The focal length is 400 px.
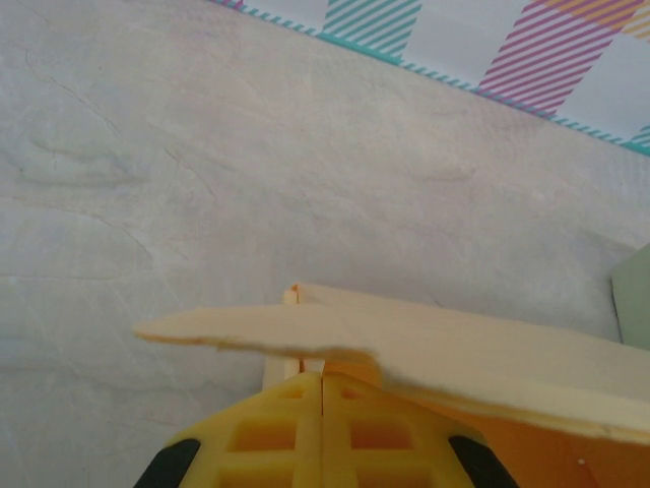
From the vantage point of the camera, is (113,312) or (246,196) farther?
(246,196)

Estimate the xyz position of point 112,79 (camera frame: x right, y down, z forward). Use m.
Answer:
(-0.148, -0.118, 0.282)

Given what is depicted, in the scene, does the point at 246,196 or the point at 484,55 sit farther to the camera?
the point at 484,55

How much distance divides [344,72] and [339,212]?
17.0 centimetres

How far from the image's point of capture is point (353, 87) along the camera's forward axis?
34.7cm

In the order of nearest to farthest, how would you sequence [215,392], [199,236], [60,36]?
[215,392]
[199,236]
[60,36]

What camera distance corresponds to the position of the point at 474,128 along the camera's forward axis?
1.154 feet

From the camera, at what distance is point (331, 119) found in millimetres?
312

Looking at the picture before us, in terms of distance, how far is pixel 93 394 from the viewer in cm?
16.4

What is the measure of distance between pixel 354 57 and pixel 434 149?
0.13 m

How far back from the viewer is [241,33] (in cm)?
36.1

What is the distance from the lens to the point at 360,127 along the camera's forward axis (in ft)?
1.03

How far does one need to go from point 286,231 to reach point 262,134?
0.285 ft

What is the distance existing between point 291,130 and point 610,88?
332mm

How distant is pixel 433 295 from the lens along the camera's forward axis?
0.765ft

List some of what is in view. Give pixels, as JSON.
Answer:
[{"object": "paper box", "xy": [456, 351]}]

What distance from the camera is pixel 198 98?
0.29 meters

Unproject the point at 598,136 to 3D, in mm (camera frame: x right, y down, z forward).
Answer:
(305, -118, 430)
